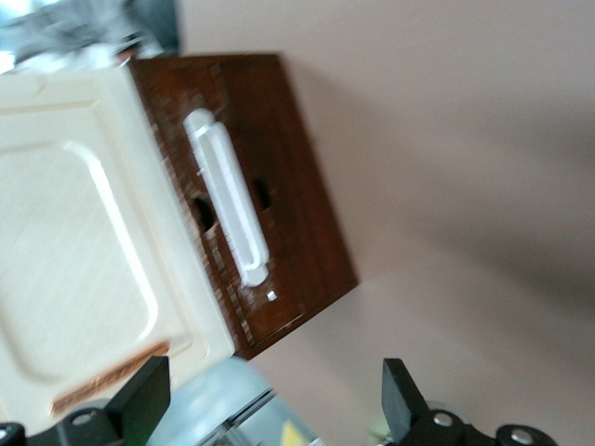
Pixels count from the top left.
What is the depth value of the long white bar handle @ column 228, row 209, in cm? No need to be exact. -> About 41 cm.
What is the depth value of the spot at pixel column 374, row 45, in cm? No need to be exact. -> About 39 cm.
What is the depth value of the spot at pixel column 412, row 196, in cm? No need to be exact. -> About 42 cm.
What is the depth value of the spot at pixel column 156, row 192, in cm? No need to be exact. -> About 38 cm.
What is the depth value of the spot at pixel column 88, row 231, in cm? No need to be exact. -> About 33 cm.
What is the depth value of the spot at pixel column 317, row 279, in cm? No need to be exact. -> About 49 cm.
